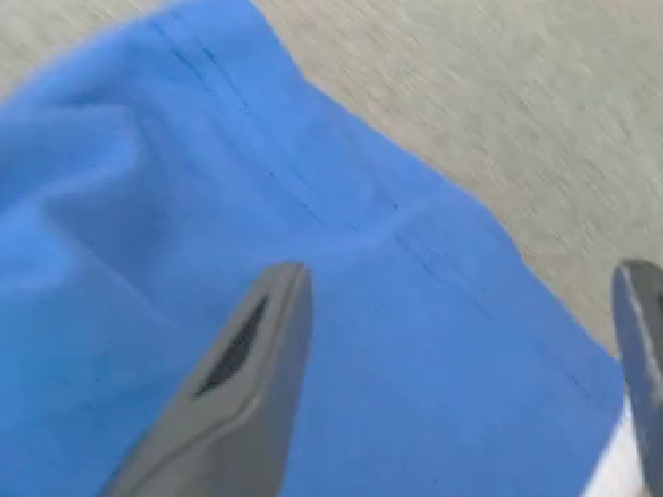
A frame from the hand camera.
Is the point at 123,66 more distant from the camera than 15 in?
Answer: no
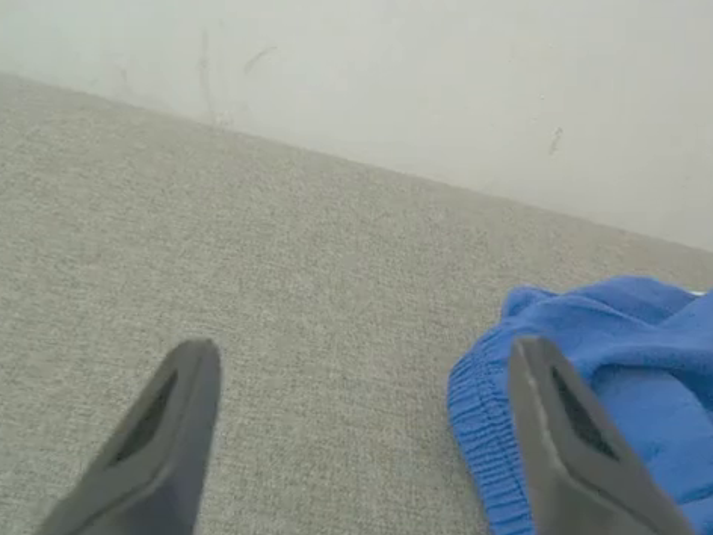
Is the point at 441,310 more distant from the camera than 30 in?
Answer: no
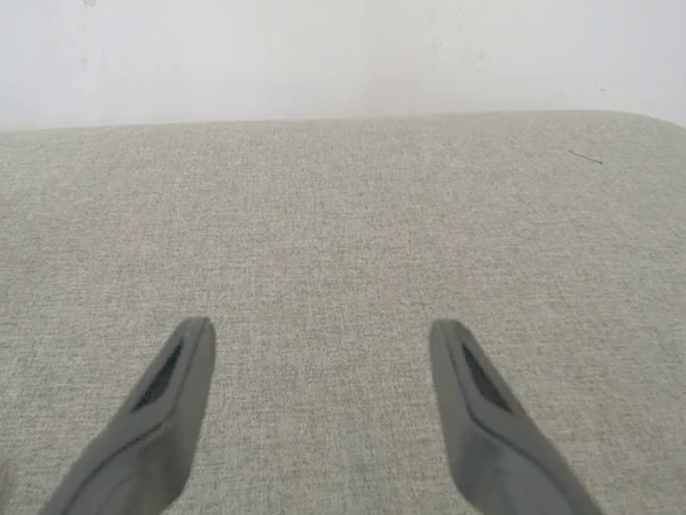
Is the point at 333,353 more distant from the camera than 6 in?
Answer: yes
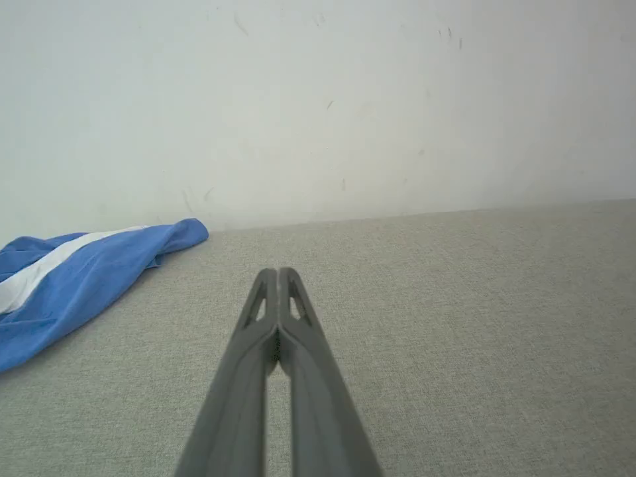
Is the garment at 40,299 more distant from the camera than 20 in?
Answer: no
